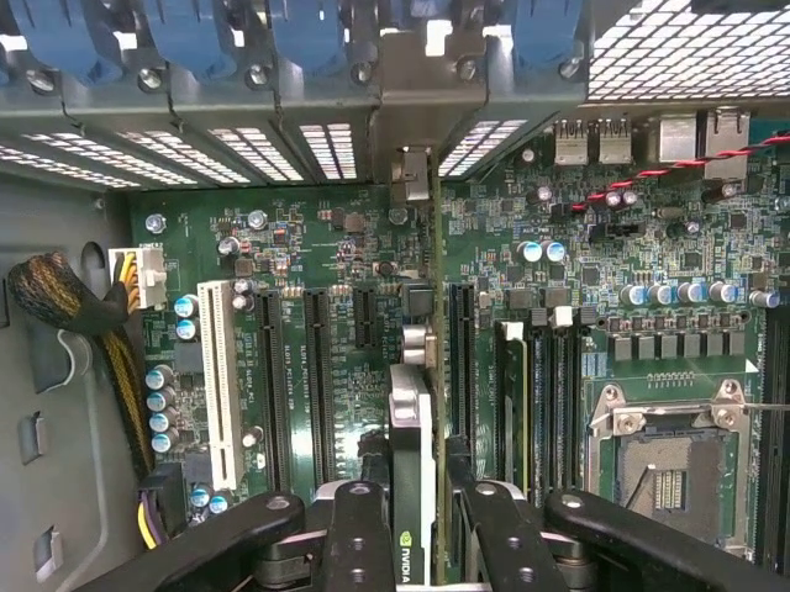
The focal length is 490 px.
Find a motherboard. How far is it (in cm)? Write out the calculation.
Position in the image: (607, 323)
Edges: (142, 318), (771, 355)
Span in the image = sqrt((771 - 142)^2 + (355 - 318)^2) = 630 px
Physical span: about 27.8 cm
Distance from the camera = focal length * physical span / span in the image = 490 * 27.8 / 630 = 21.6 cm
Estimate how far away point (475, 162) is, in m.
0.16
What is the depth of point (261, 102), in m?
0.09
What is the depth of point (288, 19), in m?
0.08
